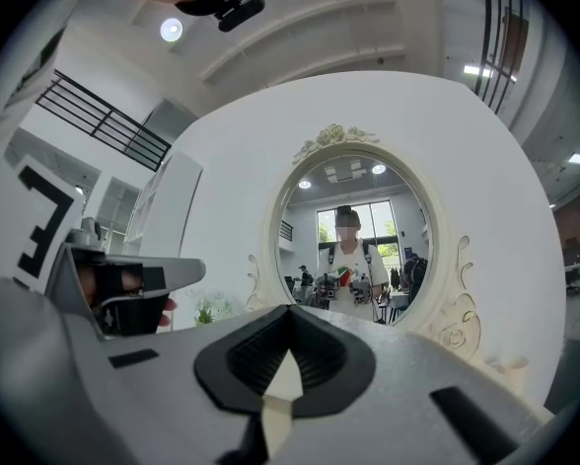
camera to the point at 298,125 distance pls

Approximately 24.7 in

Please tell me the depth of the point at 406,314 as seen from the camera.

Approximately 10.7 in

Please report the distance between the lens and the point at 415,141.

Approximately 13.9 in

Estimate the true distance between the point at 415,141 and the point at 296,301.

Approximately 24.8 in

